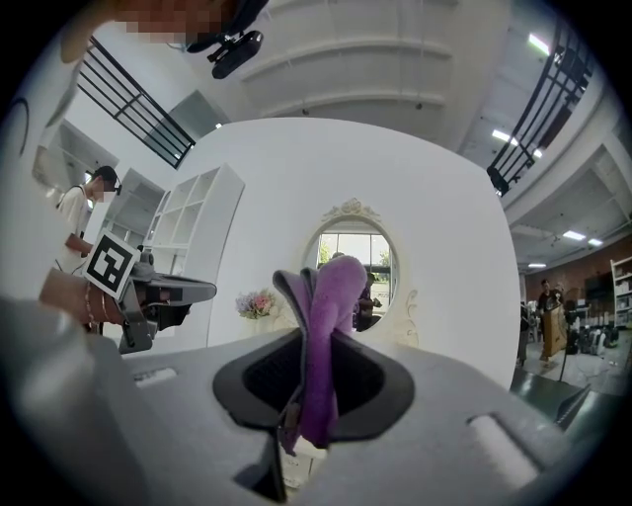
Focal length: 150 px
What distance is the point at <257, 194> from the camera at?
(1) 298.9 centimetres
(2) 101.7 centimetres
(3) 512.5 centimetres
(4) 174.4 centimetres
(2)
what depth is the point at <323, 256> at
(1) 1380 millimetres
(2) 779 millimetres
(2)
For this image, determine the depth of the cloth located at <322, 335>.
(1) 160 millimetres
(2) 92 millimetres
(2)
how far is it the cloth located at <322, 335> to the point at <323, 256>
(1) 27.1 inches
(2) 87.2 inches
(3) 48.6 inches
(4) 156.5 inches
(1)
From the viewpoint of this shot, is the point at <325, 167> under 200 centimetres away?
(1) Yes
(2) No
(1)
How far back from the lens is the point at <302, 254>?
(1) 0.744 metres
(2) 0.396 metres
(1)
